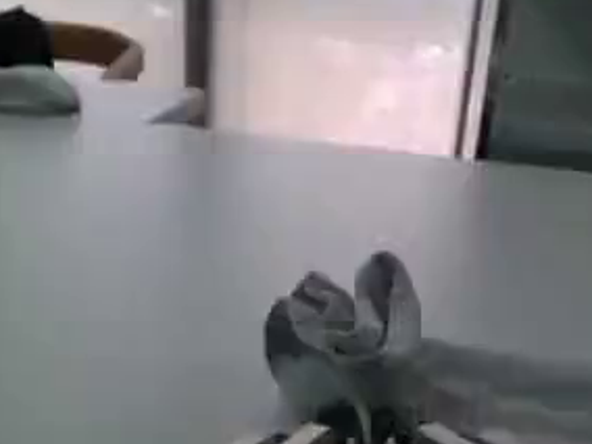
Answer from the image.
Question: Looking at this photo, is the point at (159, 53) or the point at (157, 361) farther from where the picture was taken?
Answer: the point at (159, 53)

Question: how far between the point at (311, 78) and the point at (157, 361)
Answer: 1.55 meters

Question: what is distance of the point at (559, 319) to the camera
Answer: 0.34 meters

